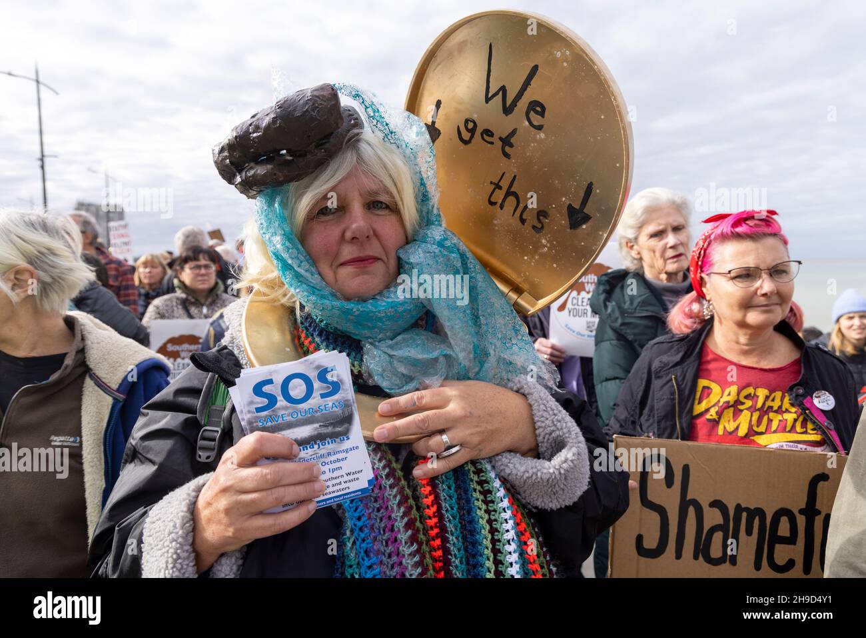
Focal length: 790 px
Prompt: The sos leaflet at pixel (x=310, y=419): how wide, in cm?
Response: around 13.9 centimeters

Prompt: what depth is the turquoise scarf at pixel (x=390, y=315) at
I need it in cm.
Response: around 106.0 centimeters

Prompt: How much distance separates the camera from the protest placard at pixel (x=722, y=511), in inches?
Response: around 57.1 inches

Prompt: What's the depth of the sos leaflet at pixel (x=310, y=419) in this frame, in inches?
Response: around 36.6 inches

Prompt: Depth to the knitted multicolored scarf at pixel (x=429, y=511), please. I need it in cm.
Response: around 101.6 centimeters

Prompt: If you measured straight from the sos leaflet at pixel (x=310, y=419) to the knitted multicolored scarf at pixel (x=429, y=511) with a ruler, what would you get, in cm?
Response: around 21.0 centimeters

